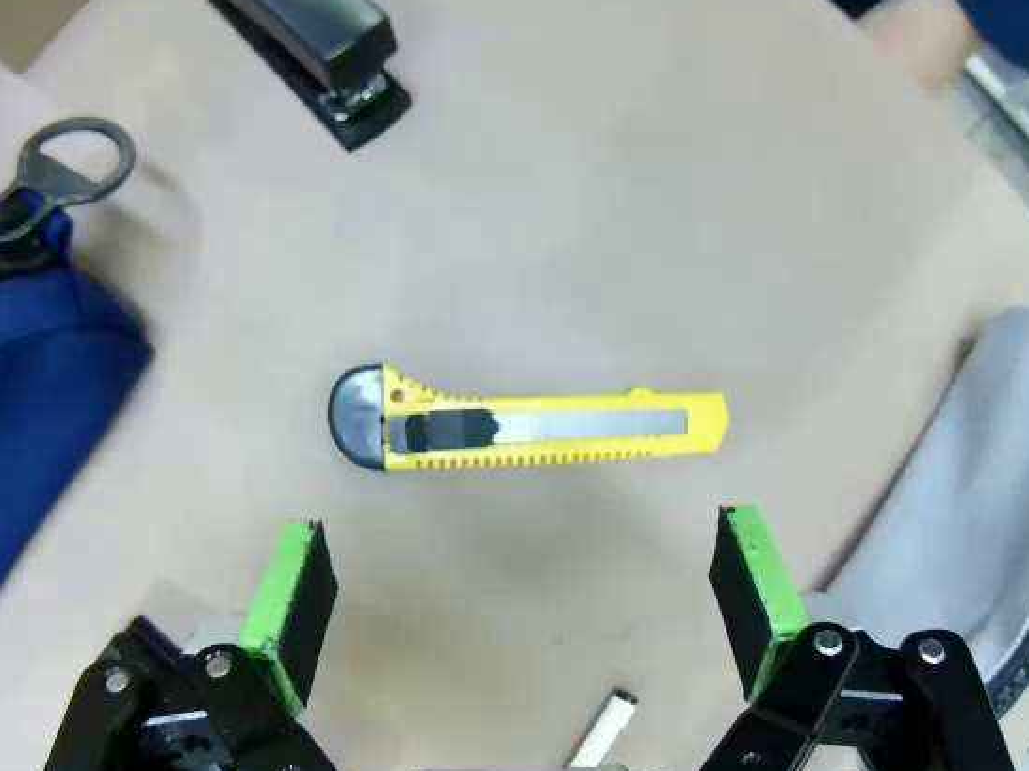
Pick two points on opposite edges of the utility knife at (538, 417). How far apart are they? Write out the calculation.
True size ≈ 15.3 cm
Edge pixels: (328, 417), (728, 417)
Size in pixels = 728 − 328 = 400 px
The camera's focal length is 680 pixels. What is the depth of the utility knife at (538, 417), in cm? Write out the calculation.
Distance = focal length × true size ÷ size in pixels = 680 × 15.3 ÷ 400 = 26.0 cm
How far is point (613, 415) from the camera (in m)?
0.253
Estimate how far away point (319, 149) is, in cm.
25.3
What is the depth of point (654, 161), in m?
0.268
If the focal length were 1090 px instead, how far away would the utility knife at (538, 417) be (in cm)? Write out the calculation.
Distance = focal length × true size ÷ size in pixels = 1090 × 15.3 ÷ 400 = 41.7 cm
